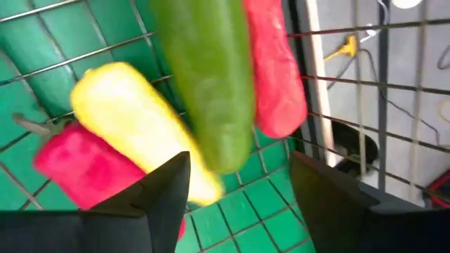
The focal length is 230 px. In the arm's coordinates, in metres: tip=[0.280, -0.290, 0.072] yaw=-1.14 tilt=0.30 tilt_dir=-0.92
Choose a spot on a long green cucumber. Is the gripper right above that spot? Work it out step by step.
Long green cucumber: pixel (207, 77)
Spot straight below the gripper: (223, 137)
Offset right in the picture ≈ -0.010 m
Offset up in the picture ≈ 0.038 m
Picture right, in the arm's axes = (cos(yaw), sin(yaw)) = (cos(-1.14), sin(-1.14)) = (0.418, -0.909)
Picture up, in the arm's axes = (-sin(yaw), cos(yaw)) = (0.909, 0.418)
Move = offset right × picture right + offset up × picture up = -0.010 × (0.418, -0.909) + 0.038 × (0.909, 0.418) = (0.030, 0.025) m
Goal = tip + move = (0.280, -0.290) + (0.030, 0.025) = (0.310, -0.265) m
Distance to move = √(0.030² + 0.025²) = 0.039 m
Lined up (within 0.02 m)? 0.039 ≥ 0.02, so no
